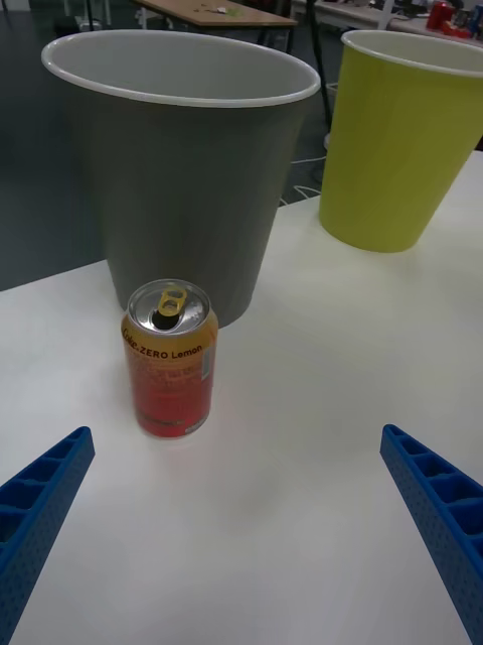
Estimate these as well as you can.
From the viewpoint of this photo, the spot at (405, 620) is 25.8 centimetres away.
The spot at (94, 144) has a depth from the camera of 27.6 centimetres.
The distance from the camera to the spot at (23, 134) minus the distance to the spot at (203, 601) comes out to 213.2 centimetres.
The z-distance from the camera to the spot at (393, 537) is 29.4 centimetres.
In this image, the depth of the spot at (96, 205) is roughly 33.0 centimetres.
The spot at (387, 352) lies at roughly 42.7 centimetres from the camera.
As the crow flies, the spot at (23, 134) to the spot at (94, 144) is 264.2 centimetres.
